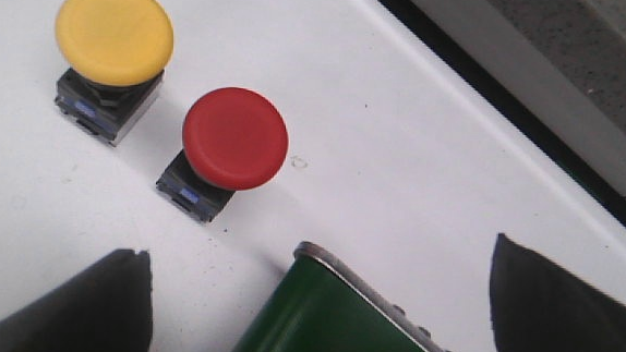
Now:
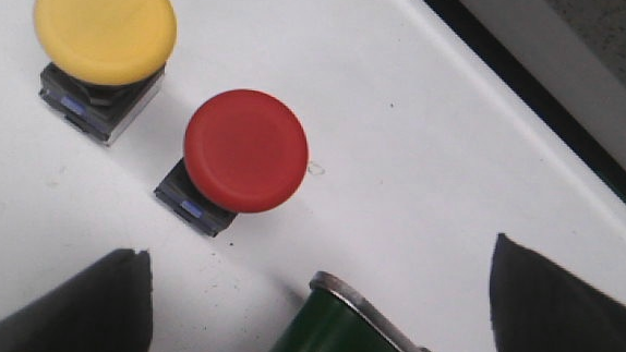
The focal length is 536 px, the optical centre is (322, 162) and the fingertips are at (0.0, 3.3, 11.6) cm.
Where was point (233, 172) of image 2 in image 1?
[225, 155]
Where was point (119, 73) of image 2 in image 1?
[126, 75]
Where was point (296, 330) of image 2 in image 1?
[279, 295]
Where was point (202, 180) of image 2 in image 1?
[198, 163]
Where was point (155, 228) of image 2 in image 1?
[157, 217]
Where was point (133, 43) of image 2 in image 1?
[138, 50]
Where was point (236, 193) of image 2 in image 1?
[227, 173]
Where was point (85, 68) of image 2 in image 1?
[98, 71]
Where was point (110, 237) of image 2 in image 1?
[118, 226]
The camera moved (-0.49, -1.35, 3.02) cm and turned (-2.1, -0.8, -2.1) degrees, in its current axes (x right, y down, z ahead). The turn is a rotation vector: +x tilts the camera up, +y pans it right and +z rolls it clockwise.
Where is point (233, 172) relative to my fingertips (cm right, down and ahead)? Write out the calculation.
Same point in image 1: (225, 155)
Lens distortion: small
With the camera's turn undone = (225, 155) rotated by (2.1, 0.8, 2.1) degrees = (233, 132)
Shift in y = 132 - 172 = -40 px
Pixels from centre = 132 - 162 = -30 px
Depth = (focal length · move down - pixels from centre · move ahead) / shift = (536 · (-1.35) - (-30) · 3.02) / (-40) = (-723.6 - (-90.6)) / (-40) = -633 / (-40) = 15.8 cm
Right of the camera = (x - centre x) · depth / focal length = (233 - 322) · 15.8 / 536 = -2.6 cm
Down from the camera = (y - centre y) · depth / focal length = (172 - 162) · 15.8 / 536 = 0.3 cm
From the fingertips = (right, down, depth) - fingertips = (-2.6, 0.3, 15.8) - (0.0, 3.3, 11.6) = (-2.6, -3.0, 4.2) cm
Between the fingers? no
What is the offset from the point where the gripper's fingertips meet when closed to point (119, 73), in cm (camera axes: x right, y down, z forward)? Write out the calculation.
Same point in image 1: (126, 75)
Lens distortion: small
With the camera's turn undone = (126, 75) rotated by (2.1, 0.8, 2.1) degrees = (137, 48)
Shift in y = 48 - 73 = -25 px
Pixels from centre = 48 - 162 = -114 px
Depth = (focal length · move down - pixels from centre · move ahead) / shift = (536 · (-1.35) - (-114) · 3.02) / (-25) = (-723.6 - (-344.28)) / (-25) = -379.32 / (-25) = 15.2 cm
Right of the camera = (x - centre x) · depth / focal length = (119 - 322) · 15.2 / 536 = -5.8 cm
Down from the camera = (y - centre y) · depth / focal length = (73 - 162) · 15.2 / 536 = -2.5 cm
From the fingertips = (right, down, depth) - fingertips = (-5.8, -2.5, 15.2) - (0.0, 3.3, 11.6) = (-5.8, -5.8, 3.6) cm
Between the fingers? no
